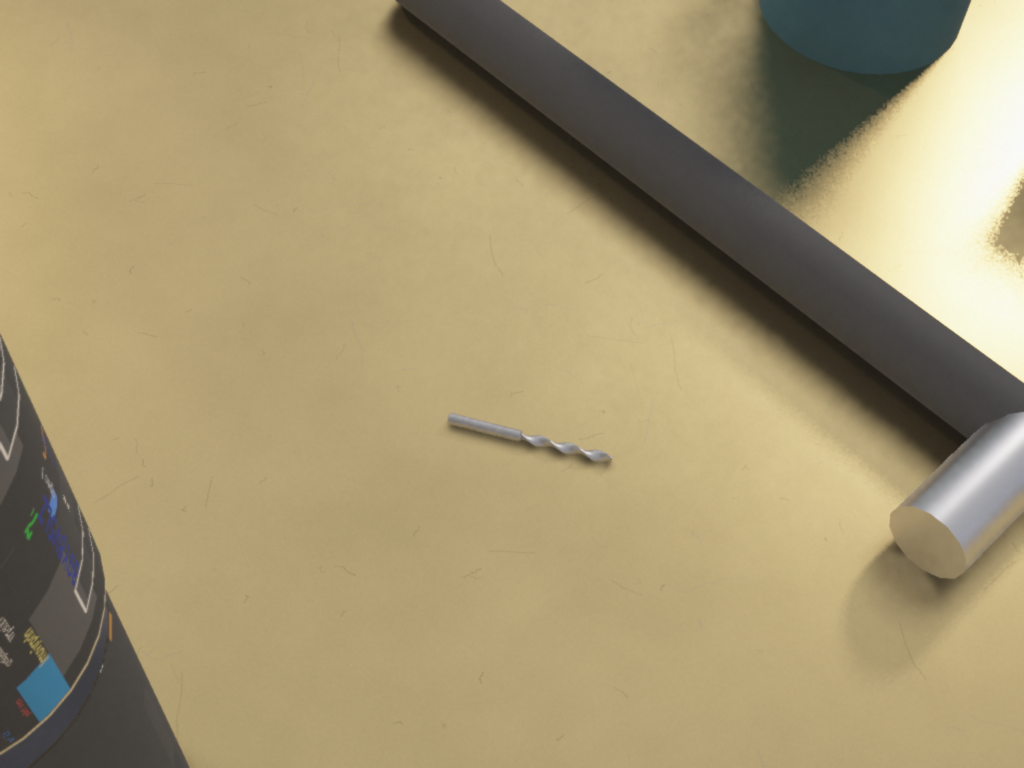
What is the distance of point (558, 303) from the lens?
0.47 metres

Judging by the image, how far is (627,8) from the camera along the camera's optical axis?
1.828 feet

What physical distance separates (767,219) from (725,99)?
89mm

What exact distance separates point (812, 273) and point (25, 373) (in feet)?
0.85

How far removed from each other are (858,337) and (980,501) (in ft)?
0.23

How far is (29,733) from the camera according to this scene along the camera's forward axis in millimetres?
246

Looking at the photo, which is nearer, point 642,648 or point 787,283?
point 642,648

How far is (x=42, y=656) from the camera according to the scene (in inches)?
9.26

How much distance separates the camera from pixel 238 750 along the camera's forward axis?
14.73 inches

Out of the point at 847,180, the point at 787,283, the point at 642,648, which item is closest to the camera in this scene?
the point at 642,648

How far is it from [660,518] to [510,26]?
0.20m

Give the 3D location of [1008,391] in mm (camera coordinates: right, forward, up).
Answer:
(154, 421, -2)

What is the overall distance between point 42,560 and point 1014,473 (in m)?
0.29

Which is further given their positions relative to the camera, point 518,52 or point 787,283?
point 518,52

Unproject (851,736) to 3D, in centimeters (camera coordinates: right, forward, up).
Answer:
(9.6, 38.2, -9.9)

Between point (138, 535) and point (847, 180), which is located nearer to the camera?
point (138, 535)

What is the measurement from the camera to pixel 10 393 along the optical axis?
206 mm

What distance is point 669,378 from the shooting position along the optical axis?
45.1cm

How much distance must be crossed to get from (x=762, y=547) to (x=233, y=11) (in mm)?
305

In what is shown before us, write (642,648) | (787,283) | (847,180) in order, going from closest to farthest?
(642,648), (787,283), (847,180)

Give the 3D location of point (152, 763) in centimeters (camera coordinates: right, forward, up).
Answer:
(-8.1, 30.7, -8.6)

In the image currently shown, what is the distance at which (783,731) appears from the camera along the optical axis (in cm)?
38.3

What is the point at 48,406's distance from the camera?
437mm
